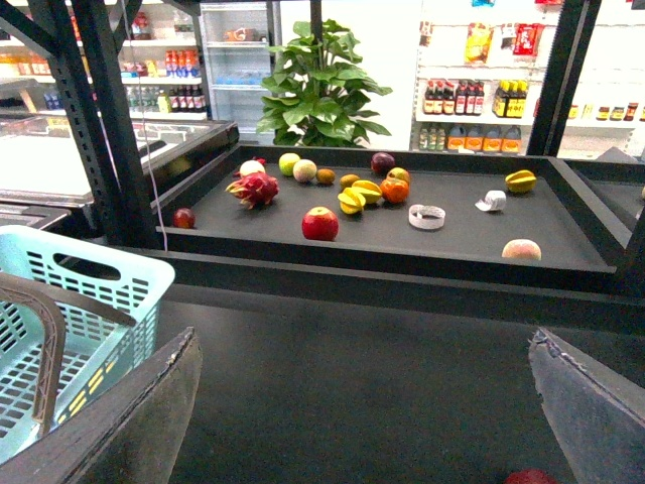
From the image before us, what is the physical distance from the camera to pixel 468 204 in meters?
1.218

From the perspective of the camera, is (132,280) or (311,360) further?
(311,360)

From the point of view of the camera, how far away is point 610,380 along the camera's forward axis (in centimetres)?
7.8

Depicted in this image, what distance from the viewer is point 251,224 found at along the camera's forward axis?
3.701ft

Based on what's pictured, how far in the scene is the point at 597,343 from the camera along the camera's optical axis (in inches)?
27.65

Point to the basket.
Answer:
(96,292)

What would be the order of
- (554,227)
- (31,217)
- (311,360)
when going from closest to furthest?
(311,360), (31,217), (554,227)

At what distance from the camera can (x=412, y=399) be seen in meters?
0.613

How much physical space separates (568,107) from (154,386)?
1.959 meters

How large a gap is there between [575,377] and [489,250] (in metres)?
0.976

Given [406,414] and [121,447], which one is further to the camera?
[406,414]

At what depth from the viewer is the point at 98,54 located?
2.557ft

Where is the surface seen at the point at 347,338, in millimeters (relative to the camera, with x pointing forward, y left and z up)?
(730, -44, -166)

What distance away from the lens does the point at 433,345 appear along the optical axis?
0.706m

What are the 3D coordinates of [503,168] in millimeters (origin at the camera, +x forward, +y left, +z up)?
(1441, -651, 281)

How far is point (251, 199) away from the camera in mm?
1197

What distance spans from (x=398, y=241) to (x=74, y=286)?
0.718 meters

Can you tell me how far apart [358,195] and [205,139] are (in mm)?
619
